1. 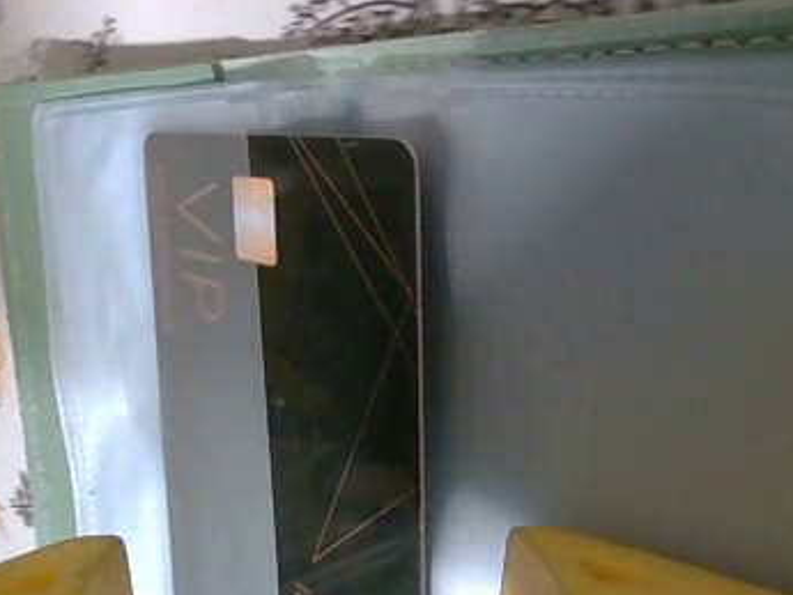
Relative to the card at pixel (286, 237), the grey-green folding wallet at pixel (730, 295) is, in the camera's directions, 39 millimetres right, 5 millimetres down and 36 millimetres back.
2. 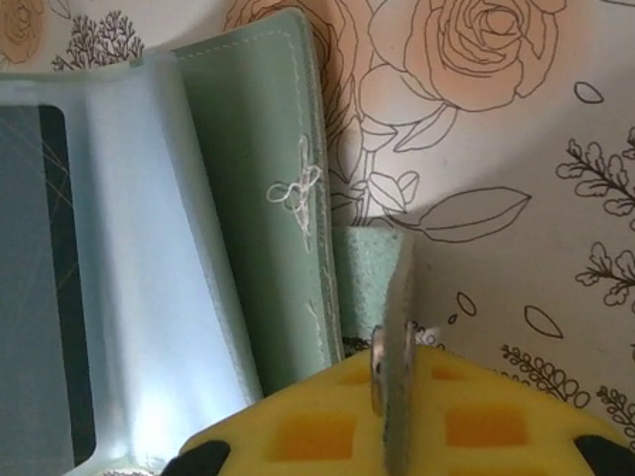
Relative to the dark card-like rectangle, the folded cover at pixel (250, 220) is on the right in the image.
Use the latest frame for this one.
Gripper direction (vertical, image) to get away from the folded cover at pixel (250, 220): down.
